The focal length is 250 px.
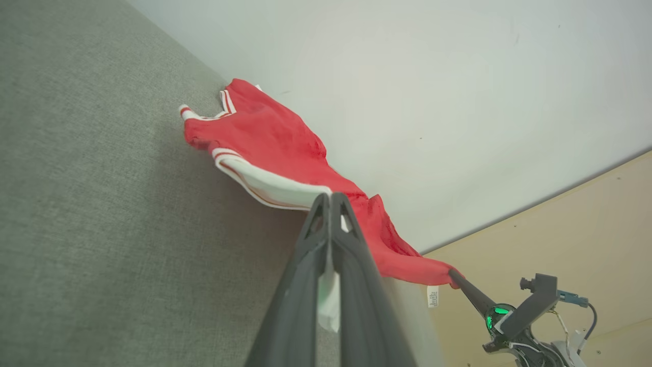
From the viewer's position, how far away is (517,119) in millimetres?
773

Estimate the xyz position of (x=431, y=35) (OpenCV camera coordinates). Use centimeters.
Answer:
(23.0, -35.1, 53.3)

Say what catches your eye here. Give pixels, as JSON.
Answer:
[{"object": "garment", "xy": [264, 142]}]

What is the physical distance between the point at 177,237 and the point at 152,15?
0.439m

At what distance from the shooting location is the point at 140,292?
0.148m

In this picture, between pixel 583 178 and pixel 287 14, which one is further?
pixel 583 178

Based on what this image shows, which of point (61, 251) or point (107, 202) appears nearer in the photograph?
point (61, 251)

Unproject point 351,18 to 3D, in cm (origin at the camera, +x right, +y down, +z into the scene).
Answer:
(4.8, -34.6, 47.5)

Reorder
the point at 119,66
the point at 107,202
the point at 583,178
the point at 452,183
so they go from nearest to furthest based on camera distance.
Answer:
the point at 107,202
the point at 119,66
the point at 452,183
the point at 583,178

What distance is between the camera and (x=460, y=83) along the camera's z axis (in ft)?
2.085

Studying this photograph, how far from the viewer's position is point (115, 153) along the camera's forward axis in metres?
0.175

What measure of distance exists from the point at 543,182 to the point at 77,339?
1.507m

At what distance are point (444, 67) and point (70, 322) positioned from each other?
738 millimetres

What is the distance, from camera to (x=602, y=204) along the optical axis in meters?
1.006

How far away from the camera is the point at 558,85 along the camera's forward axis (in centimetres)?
69.9

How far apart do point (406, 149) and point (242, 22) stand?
0.543 meters

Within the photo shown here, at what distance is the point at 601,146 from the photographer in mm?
932

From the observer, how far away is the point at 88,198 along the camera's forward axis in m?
0.147
